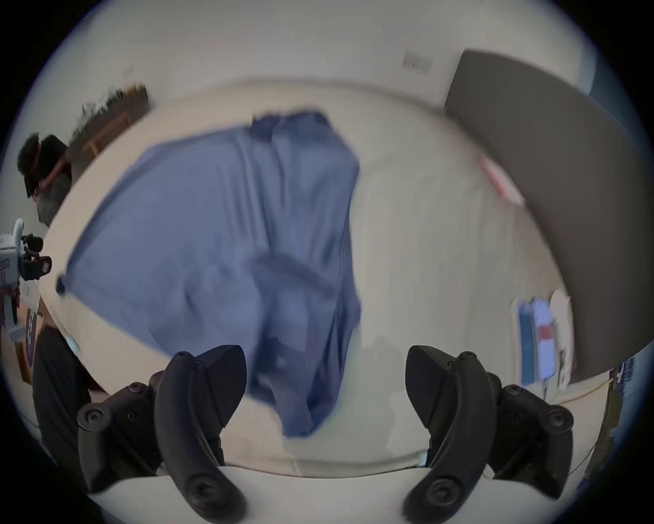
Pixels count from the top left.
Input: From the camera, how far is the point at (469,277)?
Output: about 0.241 metres
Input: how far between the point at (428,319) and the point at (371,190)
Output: about 0.222 metres
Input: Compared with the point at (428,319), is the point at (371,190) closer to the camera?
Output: no
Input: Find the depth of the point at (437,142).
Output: about 0.478 metres
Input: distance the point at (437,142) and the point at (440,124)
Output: about 0.317 metres
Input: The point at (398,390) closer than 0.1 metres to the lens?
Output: no
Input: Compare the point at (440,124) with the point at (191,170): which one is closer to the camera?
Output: the point at (191,170)
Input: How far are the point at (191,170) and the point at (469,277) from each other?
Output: about 0.555 metres
